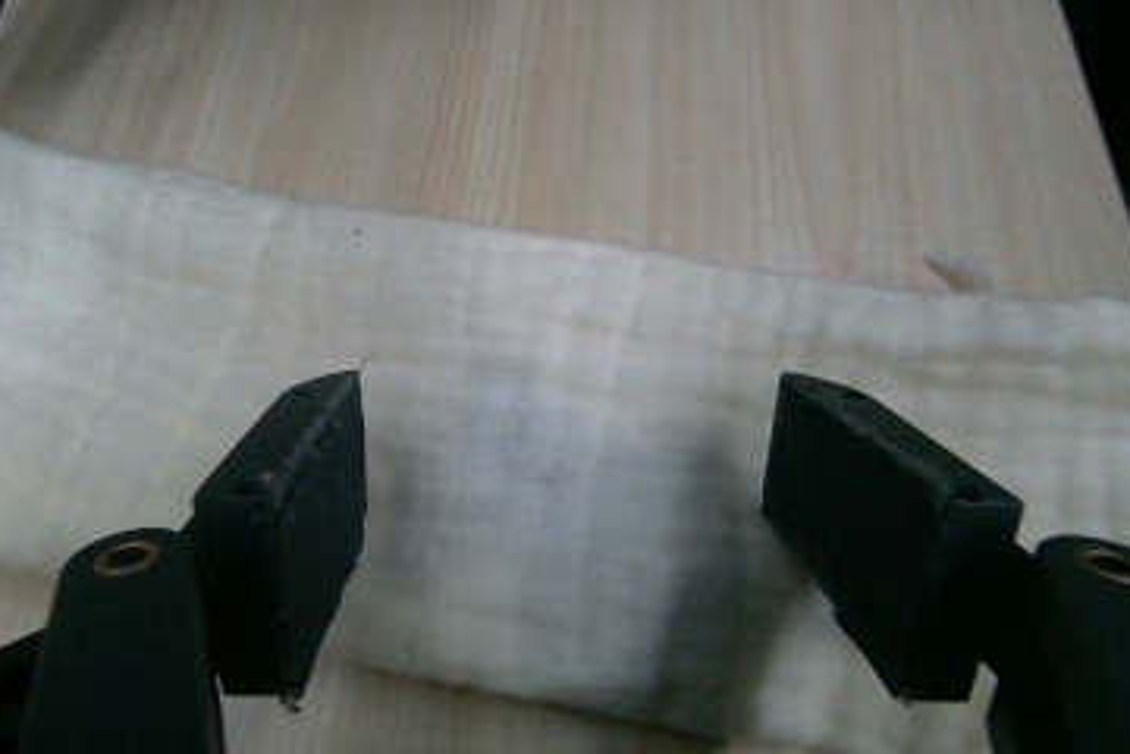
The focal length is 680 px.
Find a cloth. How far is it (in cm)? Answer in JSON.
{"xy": [95, 303], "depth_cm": 13.1}
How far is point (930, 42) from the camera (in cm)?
16.8
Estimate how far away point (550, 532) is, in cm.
11.8
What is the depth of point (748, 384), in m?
0.130
